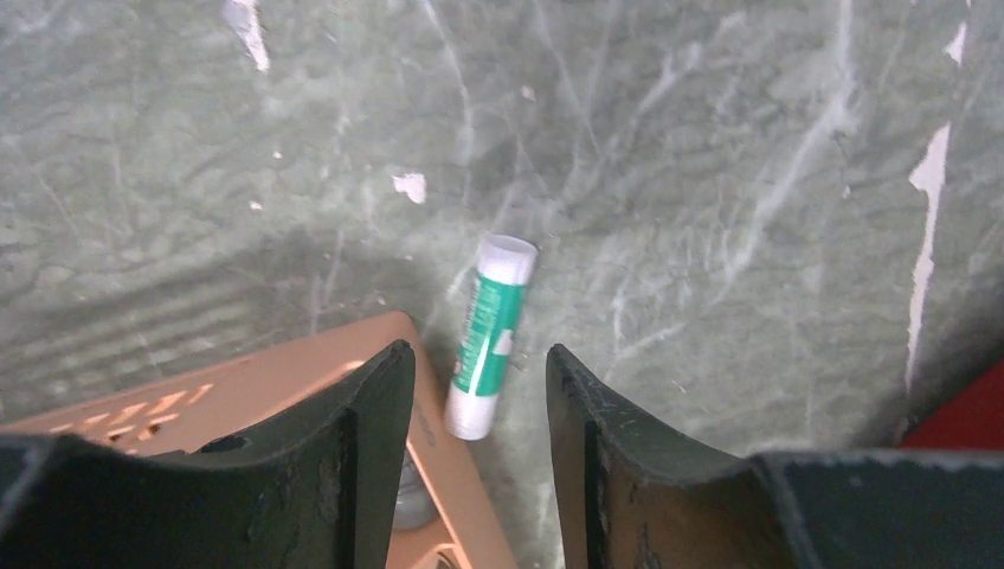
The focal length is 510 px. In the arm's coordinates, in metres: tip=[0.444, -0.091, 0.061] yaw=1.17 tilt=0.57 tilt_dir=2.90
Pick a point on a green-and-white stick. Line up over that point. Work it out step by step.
Green-and-white stick: at (488, 333)
Spot straight below the gripper: (494, 304)
Gap right in the image: about -0.002 m
Gap up in the image: about -0.011 m
Image right, in the arm's axes = (cos(yaw), sin(yaw)) = (cos(1.17), sin(1.17)) = (0.390, 0.921)
Image up, in the arm's axes = (-sin(yaw), cos(yaw)) = (-0.921, 0.390)
Move = gap right * image right + gap up * image up = -0.002 * (0.390, 0.921) + (-0.011) * (-0.921, 0.390) = (0.009, -0.006) m
Target = tip + move = (0.444, -0.091) + (0.009, -0.006) = (0.453, -0.097) m
Length of the move = sqrt(0.009^2 + (-0.006)^2) = 0.011 m
Lined up before the move (within 0.02 m)? 0.011 < 0.02, so yes
